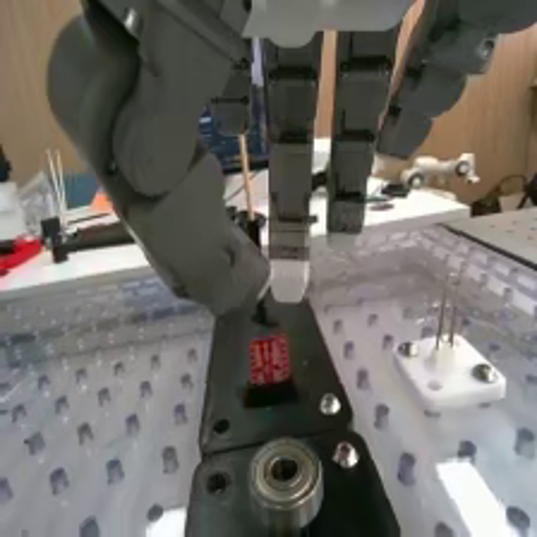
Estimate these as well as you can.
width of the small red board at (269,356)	1.9 cm
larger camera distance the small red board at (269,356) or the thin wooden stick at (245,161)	the thin wooden stick
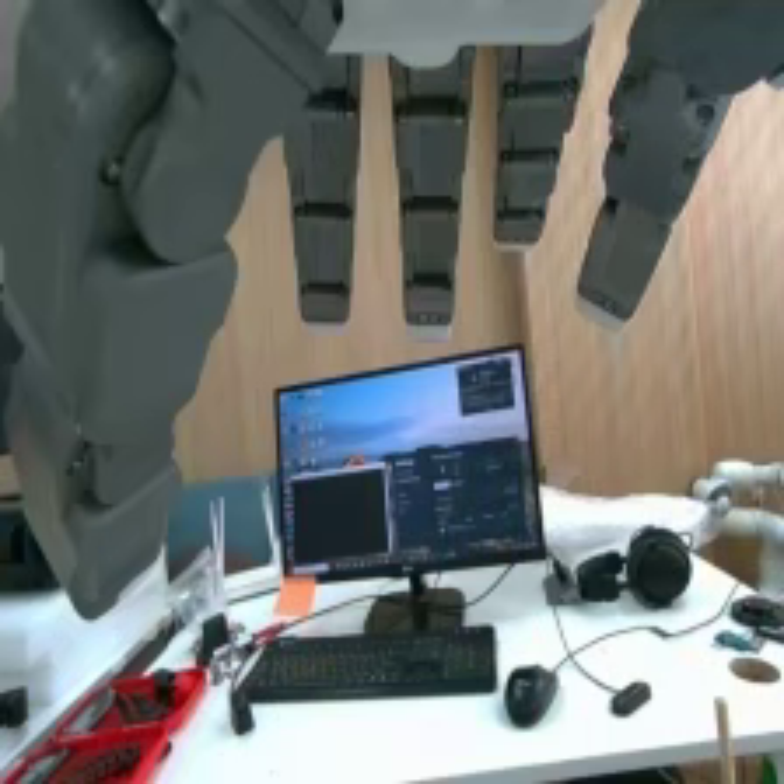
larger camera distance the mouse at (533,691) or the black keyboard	the black keyboard
